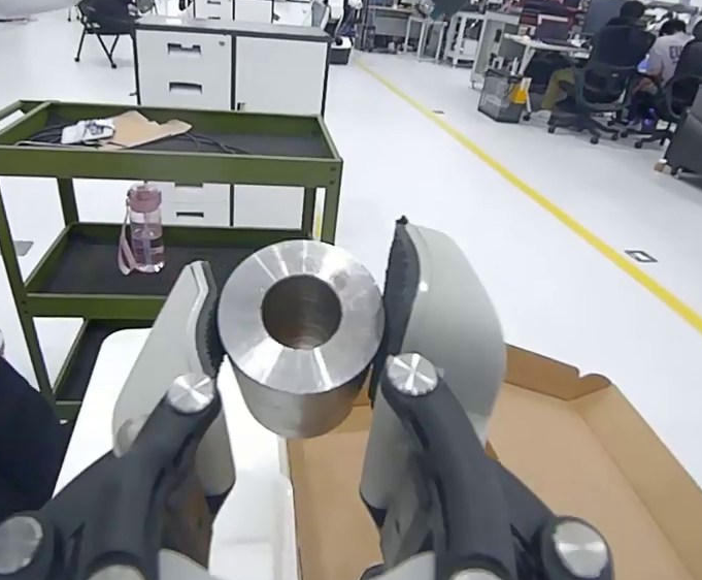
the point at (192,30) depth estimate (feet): 5
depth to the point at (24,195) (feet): 7
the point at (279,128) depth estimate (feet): 4
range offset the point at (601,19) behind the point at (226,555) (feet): 11
